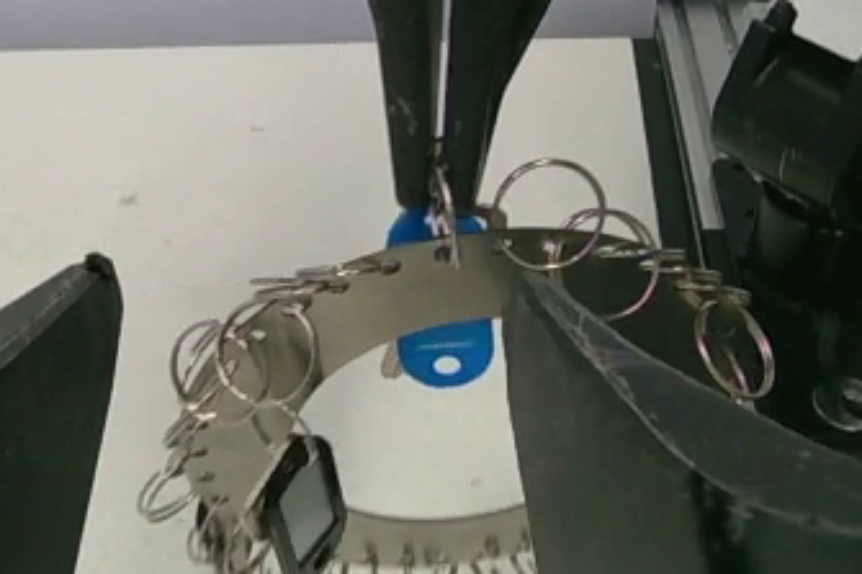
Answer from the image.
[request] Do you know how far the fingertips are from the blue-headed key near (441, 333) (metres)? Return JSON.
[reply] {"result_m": 0.063}
